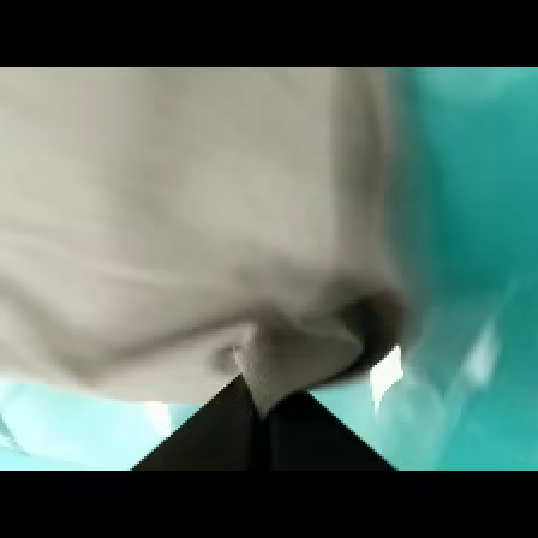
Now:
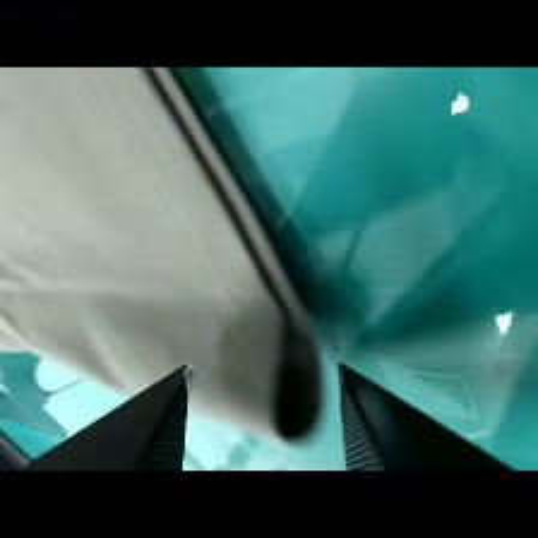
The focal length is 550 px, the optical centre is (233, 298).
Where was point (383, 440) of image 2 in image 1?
on the gripper
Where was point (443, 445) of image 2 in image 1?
on the gripper
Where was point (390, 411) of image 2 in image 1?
on the gripper
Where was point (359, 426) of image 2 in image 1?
on the gripper
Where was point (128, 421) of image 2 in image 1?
on the gripper
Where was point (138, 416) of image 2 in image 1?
on the gripper
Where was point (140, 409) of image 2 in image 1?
on the gripper
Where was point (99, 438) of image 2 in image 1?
on the gripper
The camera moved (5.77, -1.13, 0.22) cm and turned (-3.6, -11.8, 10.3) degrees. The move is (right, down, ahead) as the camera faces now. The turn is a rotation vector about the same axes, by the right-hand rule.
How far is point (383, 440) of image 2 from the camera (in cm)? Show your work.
In image 1: it moves with the camera, so can't triangulate
Depth ≈ 12.9 cm
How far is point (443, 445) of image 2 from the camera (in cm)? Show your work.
In image 1: it moves with the camera, so can't triangulate
Depth ≈ 11.5 cm
